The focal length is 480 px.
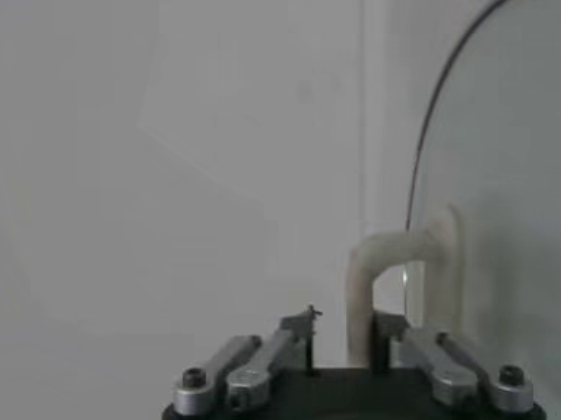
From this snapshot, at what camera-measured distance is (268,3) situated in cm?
48.5

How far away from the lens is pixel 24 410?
49.6cm

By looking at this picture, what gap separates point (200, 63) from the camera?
1.592ft

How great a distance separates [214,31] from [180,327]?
301mm

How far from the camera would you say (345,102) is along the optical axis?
0.50 m

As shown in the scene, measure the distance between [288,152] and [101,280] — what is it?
0.23m

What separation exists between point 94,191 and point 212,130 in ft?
0.43

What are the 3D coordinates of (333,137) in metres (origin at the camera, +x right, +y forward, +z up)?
(0.056, 0.502, 0.075)

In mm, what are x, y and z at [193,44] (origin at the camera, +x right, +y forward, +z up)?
(-85, 483, 163)

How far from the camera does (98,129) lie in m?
0.48

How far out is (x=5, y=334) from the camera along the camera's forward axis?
0.49 m

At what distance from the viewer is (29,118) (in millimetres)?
475

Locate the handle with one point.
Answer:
(376, 269)

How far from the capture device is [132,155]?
0.49 meters

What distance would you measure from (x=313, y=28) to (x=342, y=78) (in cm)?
5.7
